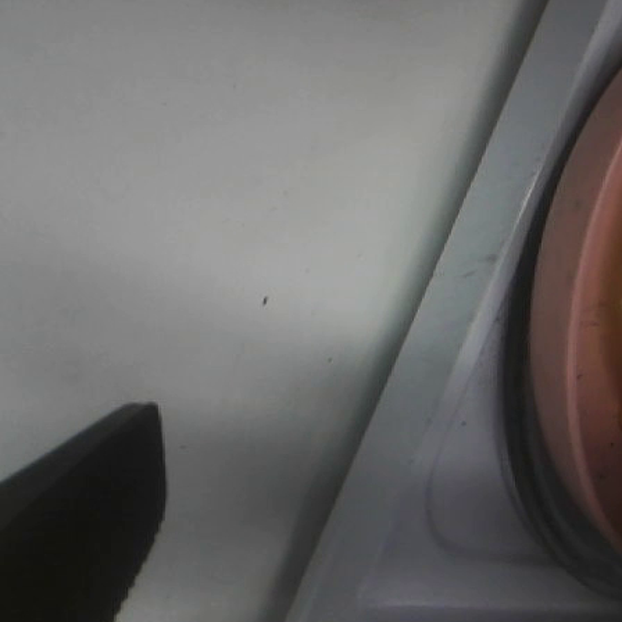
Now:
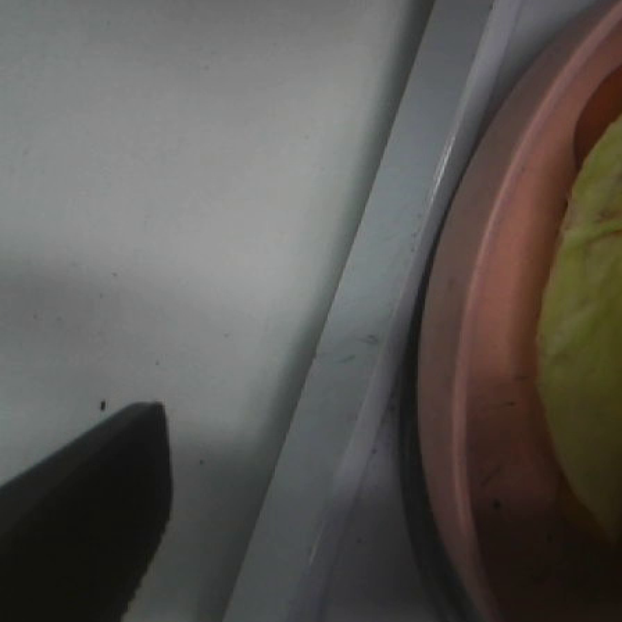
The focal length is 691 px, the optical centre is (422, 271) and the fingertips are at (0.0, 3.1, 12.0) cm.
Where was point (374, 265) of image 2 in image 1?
[493, 199]
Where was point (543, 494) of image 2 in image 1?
[612, 403]
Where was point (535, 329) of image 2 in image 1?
out of view
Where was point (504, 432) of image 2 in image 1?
[587, 346]
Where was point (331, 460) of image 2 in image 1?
[450, 352]
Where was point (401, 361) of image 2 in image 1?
[511, 279]
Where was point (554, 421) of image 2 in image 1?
out of view
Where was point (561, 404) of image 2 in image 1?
out of view
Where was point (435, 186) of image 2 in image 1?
[553, 135]
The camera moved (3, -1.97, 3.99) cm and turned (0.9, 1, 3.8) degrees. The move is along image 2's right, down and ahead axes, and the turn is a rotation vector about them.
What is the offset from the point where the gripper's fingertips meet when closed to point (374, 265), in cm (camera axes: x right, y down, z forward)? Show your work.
Match in image 1: (493, 199)
Lens distortion: small
Corrected for the turn = (493, 199) rotated by (-0.9, -1, -3.8) degrees = (476, 206)
Parallax in x = 476 - 374 = 102 px
Pixels from centre = 476 - 422 = 54 px
Depth = (focal length · move right - pixels from centre · move ahead) / parallax = (691 · 3 - 54 · 3.99) / 102 = (2073 - 215.46) / 102 = 1857.54 / 102 = 18.2 cm
Right of the camera = (x - centre x) · depth / focal length = (374 - 422) · 18.2 / 691 = -1.3 cm
Down from the camera = (y - centre y) · depth / focal length = (265 - 271) · 18.2 / 691 = -0.2 cm
Offset = (right, down, depth) - fingertips = (-1.3, -0.2, 18.2) - (0.0, 3.1, 12.0) = (-1.3, -3.3, 6.2) cm
Between the fingers? no
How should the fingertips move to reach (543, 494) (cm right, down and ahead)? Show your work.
Match in image 1: (612, 403)
Lens distortion: small
Corrected for the turn = (612, 403) rotated by (-0.9, -1, -3.8) degrees = (608, 401)
Parallax in y = 401 - 494 = -93 px
Pixels from centre = 401 - 271 = 130 px
Depth = (focal length · move down - pixels from centre · move ahead) / parallax = (691 · (-1.97) - 130 · 3.99) / (-93) = (-1361.27 - 518.7) / (-93) = -1879.97 / (-93) = 20.2 cm
Right of the camera = (x - centre x) · depth / focal length = (543 - 422) · 20.2 / 691 = 3.5 cm
Down from the camera = (y - centre y) · depth / focal length = (494 - 271) · 20.2 / 691 = 6.5 cm
Offset = (right, down, depth) - fingertips = (3.5, 6.5, 20.2) - (0.0, 3.1, 12.0) = (3.5, 3.4, 8.2) cm
Between the fingers? no
